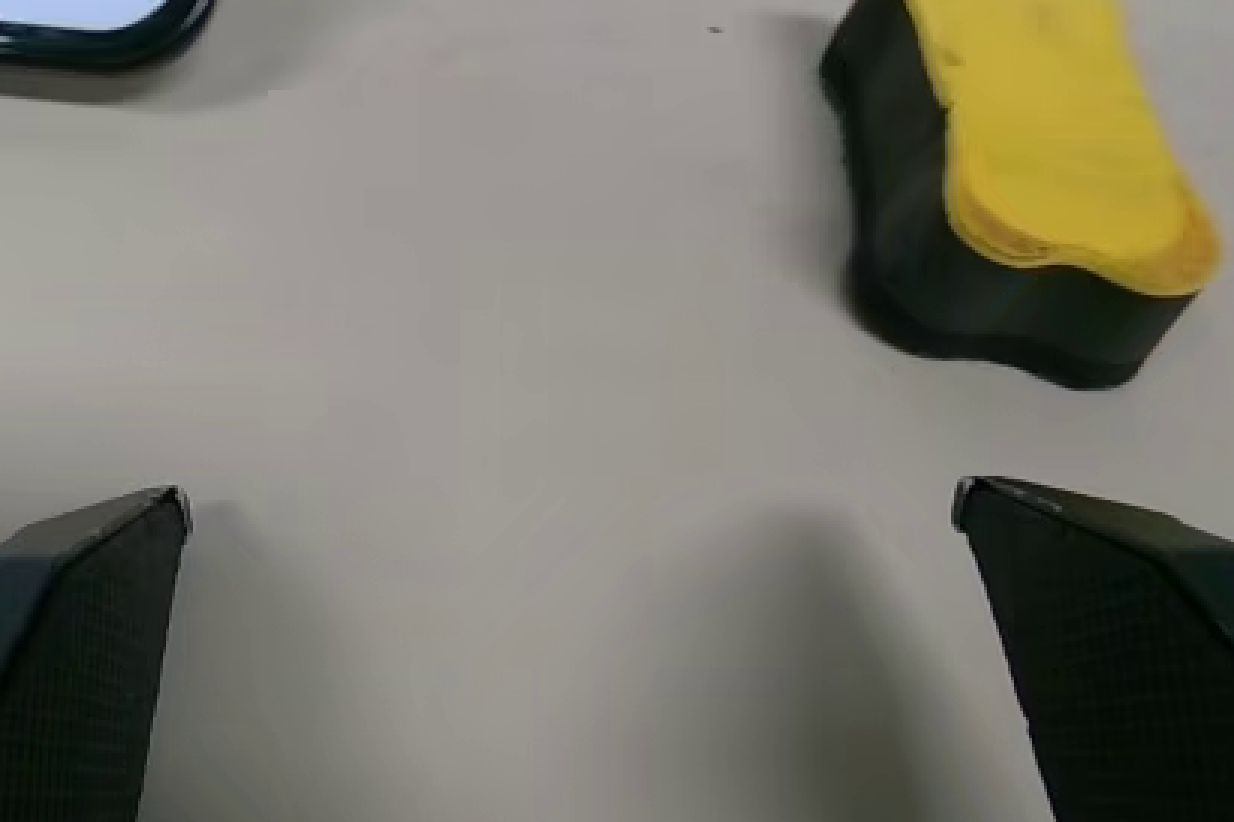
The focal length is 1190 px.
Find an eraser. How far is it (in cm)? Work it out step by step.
Position in the image: (1018, 158)
Edge pixels: (841, 134), (1209, 211)
Apparent size = √((1209 - 841)² + (211 - 134)²) = 376 px
Actual size ≈ 4.4 cm
Distance from the camera = focal length · actual size / apparent size = 1190 · 4.4 / 376 = 13.9 cm
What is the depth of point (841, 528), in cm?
12.1
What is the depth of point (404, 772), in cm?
10.0
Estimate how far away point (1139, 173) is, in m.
0.13
